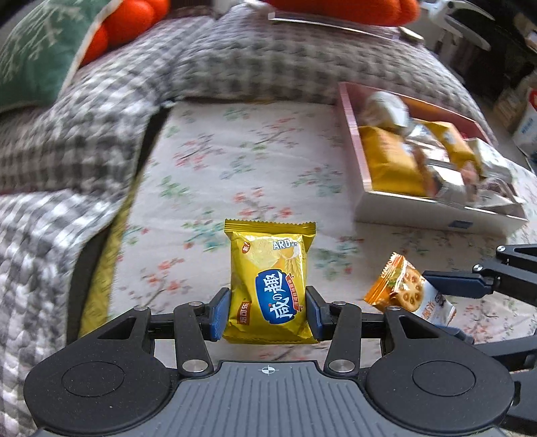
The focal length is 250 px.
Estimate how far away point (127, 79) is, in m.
0.25
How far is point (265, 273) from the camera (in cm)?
13.9
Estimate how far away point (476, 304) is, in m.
0.19
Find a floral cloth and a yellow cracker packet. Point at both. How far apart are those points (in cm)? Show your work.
Floral cloth: at (273, 161), depth ≈ 25.8 cm
Yellow cracker packet: at (267, 308), depth ≈ 12.9 cm
Offset across the image ≈ 11.6 cm
Depth offset = 25.8 - 12.9 = 12.9 cm
Distance = sqrt(offset across the image^2 + depth offset^2) = sqrt(11.6^2 + 12.9^2) = 17.3 cm
